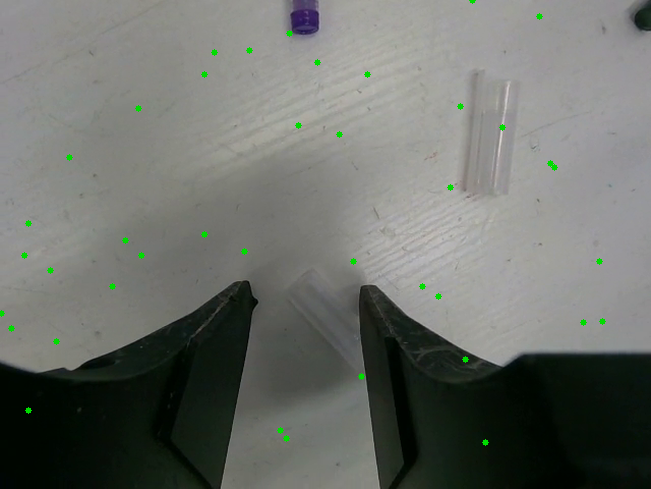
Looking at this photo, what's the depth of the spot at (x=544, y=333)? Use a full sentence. Looking through the camera, the spot at (x=544, y=333) is about 0.166 m away.
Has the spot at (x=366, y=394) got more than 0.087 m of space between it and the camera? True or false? True
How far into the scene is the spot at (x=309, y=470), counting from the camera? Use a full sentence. The spot at (x=309, y=470) lies at roughly 0.169 m from the camera.
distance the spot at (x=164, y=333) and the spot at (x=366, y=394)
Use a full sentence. Between the spot at (x=164, y=333) and the spot at (x=366, y=394), the distance is 0.098 m.
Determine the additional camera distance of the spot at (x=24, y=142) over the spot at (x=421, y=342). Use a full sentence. The additional distance from the camera to the spot at (x=24, y=142), beyond the spot at (x=421, y=342), is 0.047 m.
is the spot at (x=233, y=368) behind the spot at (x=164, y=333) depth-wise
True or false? True
